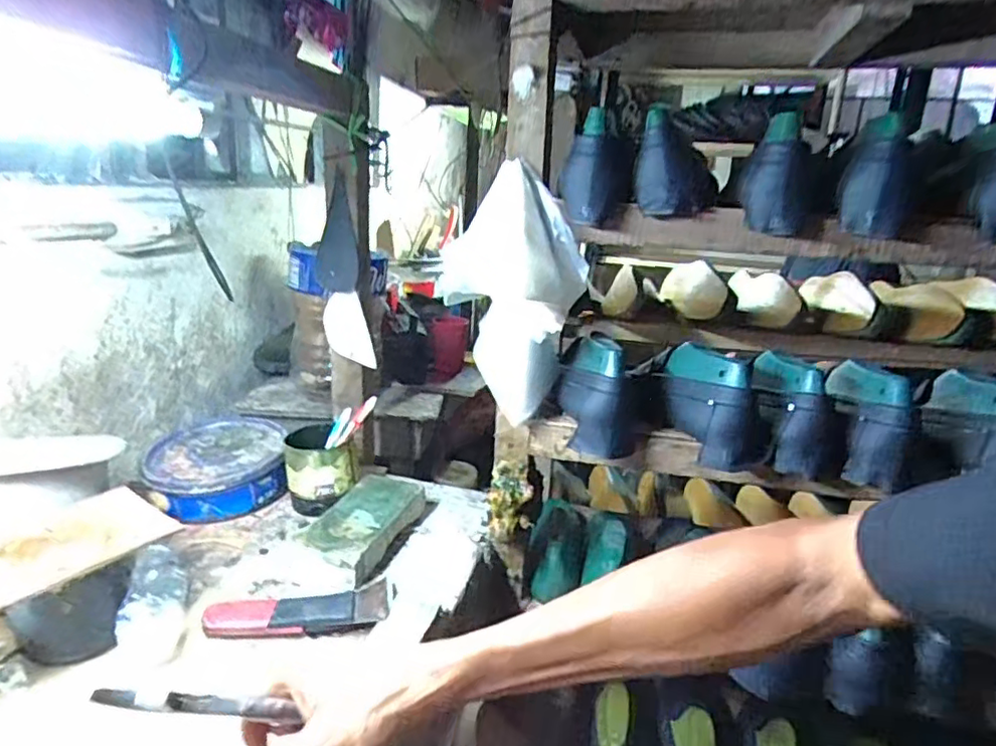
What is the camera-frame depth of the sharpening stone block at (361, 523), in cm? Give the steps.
Edges: (399, 478), (327, 563)
True size parallel to the image plane ≈ 13.6 cm
Size in the image = √((399 − 327)² + (563 − 478)²) = 111 px
Focal length ≈ 630 px
Depth = focal length × true size / size in the image = 630 × 13.6 / 111 = 77.2 cm
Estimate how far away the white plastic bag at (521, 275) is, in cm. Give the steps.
Edges: (515, 158), (521, 424)
True size parallel to the image plane ≈ 29.4 cm
Size in the image = √((521 − 515)² + (424 − 158)²) = 266 px
Depth = focal length × true size / size in the image = 630 × 29.4 / 266 = 69.6 cm
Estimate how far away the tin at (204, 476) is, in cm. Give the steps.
Edges: (140, 483), (284, 459)
True size parallel to the image plane ≈ 20.3 cm
Size in the image = √((284 − 140)² + (483 − 459)²) = 146 px
Depth = focal length × true size / size in the image = 630 × 20.3 / 146 = 87.6 cm
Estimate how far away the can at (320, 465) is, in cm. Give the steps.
Edges: (318, 423), (317, 516)
True size parallel to the image plane ≈ 12.3 cm
Size in the image = √((318 − 317)² + (516 − 423)²) = 93 px
Depth = focal length × true size / size in the image = 630 × 12.3 / 93 = 83.3 cm
